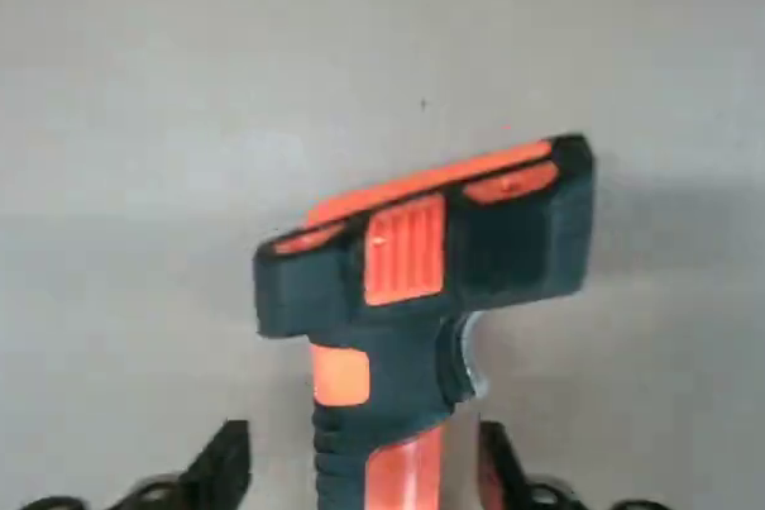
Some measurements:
Query: Say whether the orange-and-black handheld scanner at (421, 252) is left of the gripper. Write 1 for yes and 0 for no.
Result: 0
Query: Robot, how far up or down in your own frame do you need to shift to line up with the orange-and-black handheld scanner at (421, 252)?
Result: You need 6.0 centimetres up.
